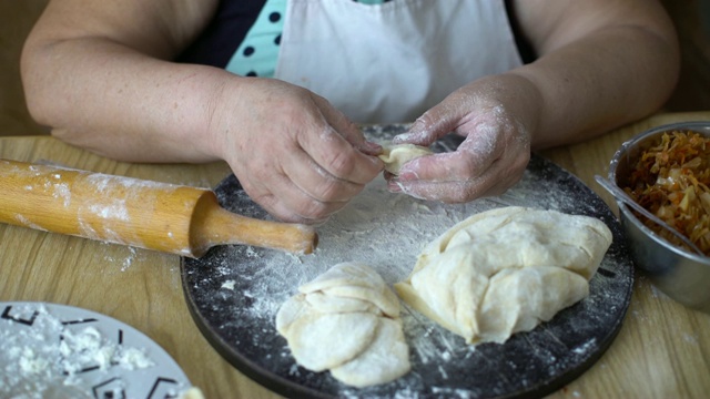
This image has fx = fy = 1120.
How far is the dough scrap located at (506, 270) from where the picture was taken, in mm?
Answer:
992 mm
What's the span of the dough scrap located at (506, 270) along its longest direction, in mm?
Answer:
190 mm
